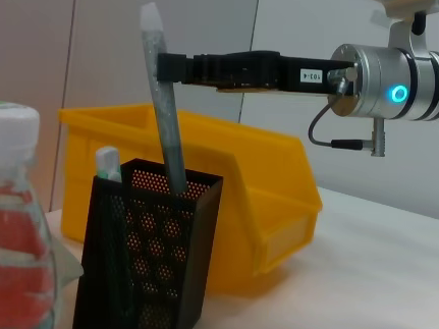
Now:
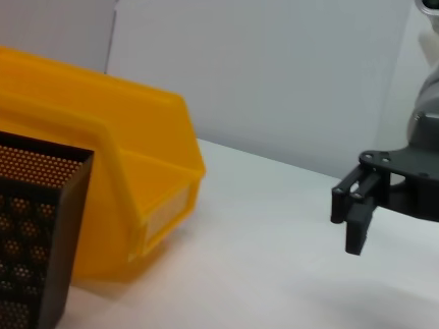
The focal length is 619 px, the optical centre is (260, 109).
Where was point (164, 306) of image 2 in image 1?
[284, 319]
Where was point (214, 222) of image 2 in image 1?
[333, 257]
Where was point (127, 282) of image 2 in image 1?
[252, 298]
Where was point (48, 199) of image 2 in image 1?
[187, 206]
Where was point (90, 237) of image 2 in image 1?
[220, 255]
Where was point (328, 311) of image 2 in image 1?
out of view
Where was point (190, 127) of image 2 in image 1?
[308, 166]
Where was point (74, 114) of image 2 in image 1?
[208, 148]
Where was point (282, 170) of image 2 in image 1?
[403, 217]
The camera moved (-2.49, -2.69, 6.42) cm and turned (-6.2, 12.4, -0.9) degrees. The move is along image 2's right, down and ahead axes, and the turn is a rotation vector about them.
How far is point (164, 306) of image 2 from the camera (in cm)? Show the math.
Match in image 1: (284, 319)
Lens distortion: small
Corrected for the turn = (284, 319) rotated by (6.2, -12.4, 0.9) degrees = (147, 248)
Shift in y = 248 - 306 = -58 px
Pixels from centre = 248 - 109 = 139 px
Depth = (focal length × move down - pixels from centre × move ahead) / shift = (619 × (-2.69) - 139 × 6.42) / (-58) = (-1665.11 - 892.38) / (-58) = -2557.49 / (-58) = 44.1 cm
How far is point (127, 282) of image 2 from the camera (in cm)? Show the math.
Match in image 1: (252, 298)
Lens distortion: small
Corrected for the turn = (252, 298) rotated by (6.2, -12.4, 0.9) degrees = (115, 229)
Shift in y = 229 - 282 = -53 px
Pixels from centre = 229 - 109 = 120 px
Depth = (focal length × move down - pixels from centre × move ahead) / shift = (619 × (-2.69) - 120 × 6.42) / (-53) = (-1665.11 - 770.4) / (-53) = -2435.51 / (-53) = 46.0 cm
